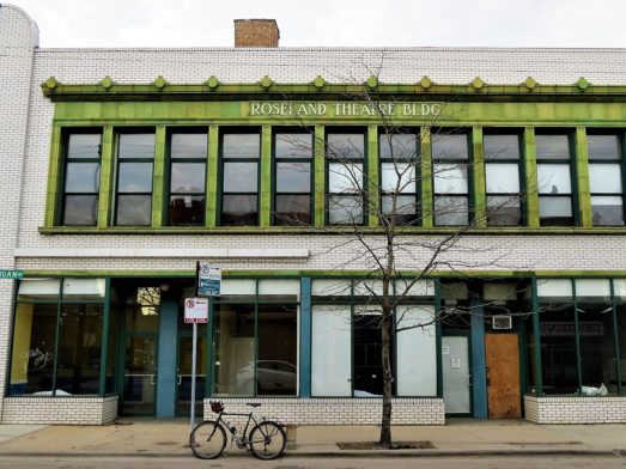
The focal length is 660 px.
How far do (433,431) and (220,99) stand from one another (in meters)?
9.79

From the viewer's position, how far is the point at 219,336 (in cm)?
1650

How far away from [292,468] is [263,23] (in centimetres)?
1270

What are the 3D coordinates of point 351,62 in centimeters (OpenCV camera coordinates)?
(102, -456, 1749)

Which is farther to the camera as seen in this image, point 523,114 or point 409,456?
point 523,114

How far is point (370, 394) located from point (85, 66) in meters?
11.3

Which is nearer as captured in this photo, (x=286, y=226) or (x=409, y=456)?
(x=409, y=456)

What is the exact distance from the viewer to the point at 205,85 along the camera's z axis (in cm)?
1716

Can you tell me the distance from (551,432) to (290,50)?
11.4 m

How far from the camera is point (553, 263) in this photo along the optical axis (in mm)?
16461

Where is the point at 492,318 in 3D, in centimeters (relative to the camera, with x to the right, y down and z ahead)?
(472, 222, 1726)

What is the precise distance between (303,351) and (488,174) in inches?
261

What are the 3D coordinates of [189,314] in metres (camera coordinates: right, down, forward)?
(-2.54, 1.64, 13.61)

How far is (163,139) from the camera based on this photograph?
17157 mm

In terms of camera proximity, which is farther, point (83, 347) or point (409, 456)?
point (83, 347)

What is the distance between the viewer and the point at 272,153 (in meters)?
17.3

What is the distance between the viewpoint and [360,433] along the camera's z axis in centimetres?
1451

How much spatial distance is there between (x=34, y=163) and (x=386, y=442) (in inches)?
444

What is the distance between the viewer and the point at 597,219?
16.9 metres

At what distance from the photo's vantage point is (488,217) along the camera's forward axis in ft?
54.2

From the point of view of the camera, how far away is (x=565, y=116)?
17126 millimetres
